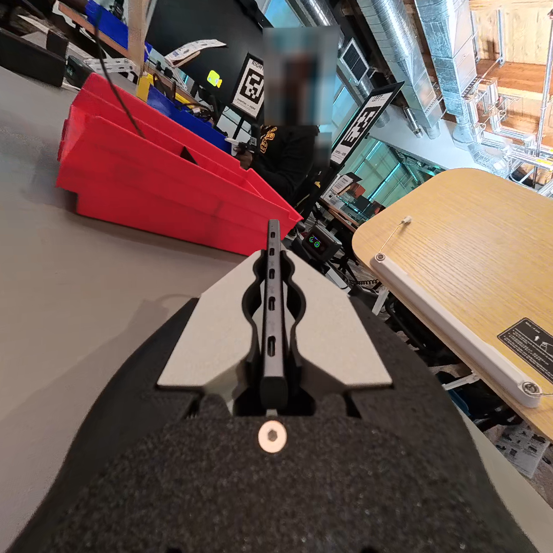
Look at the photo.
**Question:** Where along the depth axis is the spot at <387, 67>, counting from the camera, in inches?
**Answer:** 165.8 inches

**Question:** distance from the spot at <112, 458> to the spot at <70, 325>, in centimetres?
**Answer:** 14.9 centimetres

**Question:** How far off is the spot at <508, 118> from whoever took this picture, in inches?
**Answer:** 158.1 inches

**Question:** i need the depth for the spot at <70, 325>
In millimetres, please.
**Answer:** 156 millimetres

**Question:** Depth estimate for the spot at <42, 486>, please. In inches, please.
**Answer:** 4.0 inches

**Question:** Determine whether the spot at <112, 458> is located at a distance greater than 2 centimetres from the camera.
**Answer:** yes

